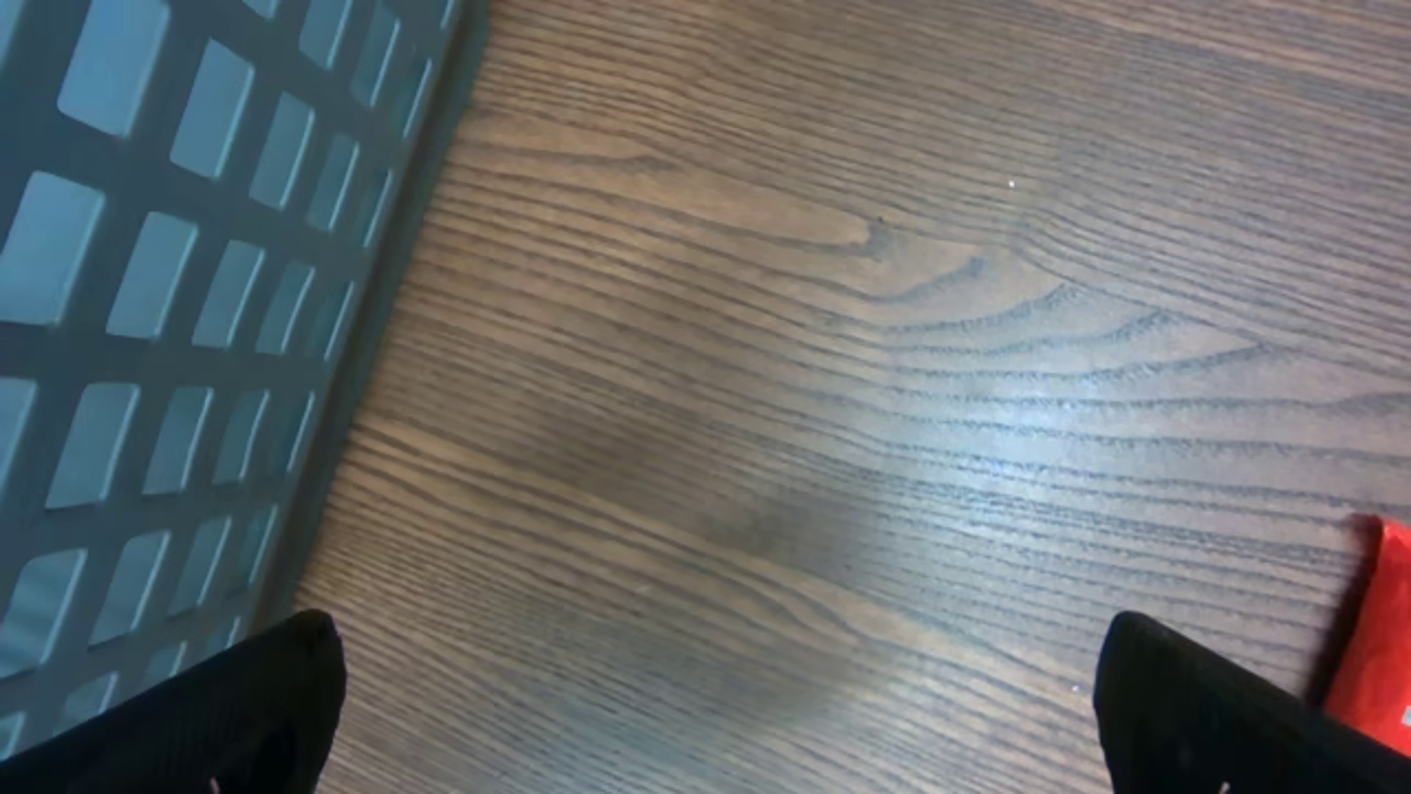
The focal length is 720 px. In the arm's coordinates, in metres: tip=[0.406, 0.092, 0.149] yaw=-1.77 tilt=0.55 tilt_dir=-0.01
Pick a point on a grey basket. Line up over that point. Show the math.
Grey basket: pixel (228, 129)
Where the gripper would land: (754, 532)
Offset right in the image ≈ -0.108 m
Offset up in the image ≈ 0.095 m
Image right, in the arm's axes = (cos(yaw), sin(yaw)) = (cos(-1.77), sin(-1.77)) = (-0.198, -0.980)
Image up, in the arm's axes = (-sin(yaw), cos(yaw)) = (0.980, -0.198)
Move = offset right × image right + offset up × image up = -0.108 × (-0.198, -0.980) + 0.095 × (0.980, -0.198) = (0.114, 0.087) m
New position = tip + move = (0.406, 0.092) + (0.114, 0.087) = (0.520, 0.179) m
Length of the move = √(0.114² + 0.087²) = 0.143 m
Lined up already (within 0.02 m)? 0.143 ≥ 0.02, so no
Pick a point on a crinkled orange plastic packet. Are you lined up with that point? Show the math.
Crinkled orange plastic packet: pixel (1370, 695)
Where the gripper would land: (754, 532)
Offset right in the image ≈ 0.185 m
Offset up in the image ≈ -0.042 m
Image right, in the arm's axes = (cos(yaw), sin(yaw)) = (cos(-1.77), sin(-1.77)) = (-0.198, -0.980)
Image up, in the arm's axes = (-sin(yaw), cos(yaw)) = (0.980, -0.198)
Move = offset right × image right + offset up × image up = 0.185 × (-0.198, -0.980) + (-0.042) × (0.980, -0.198) = (-0.078, -0.173) m
New position = tip + move = (0.406, 0.092) + (-0.078, -0.173) = (0.328, -0.081) m
Length of the move = √((-0.078)² + (-0.173)²) = 0.190 m
Lined up (within 0.02 m)? 0.190 ≥ 0.02, so no
